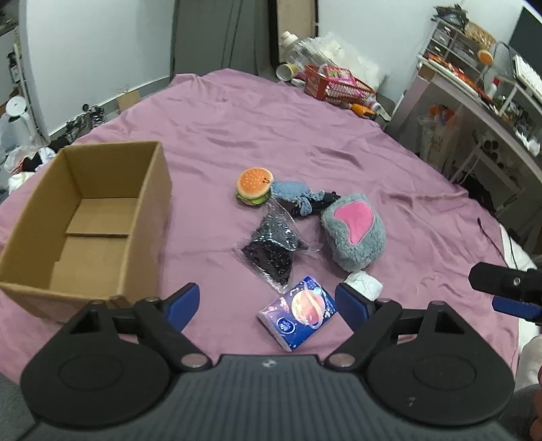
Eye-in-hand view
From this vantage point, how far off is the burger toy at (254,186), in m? 0.328 metres
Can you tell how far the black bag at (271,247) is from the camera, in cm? 27.1 centimetres
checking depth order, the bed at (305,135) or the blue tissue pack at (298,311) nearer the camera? the blue tissue pack
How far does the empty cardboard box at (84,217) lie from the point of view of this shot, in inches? 11.0 inches
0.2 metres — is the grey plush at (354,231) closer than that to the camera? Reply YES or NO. NO
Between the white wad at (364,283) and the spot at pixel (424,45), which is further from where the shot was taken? the spot at pixel (424,45)
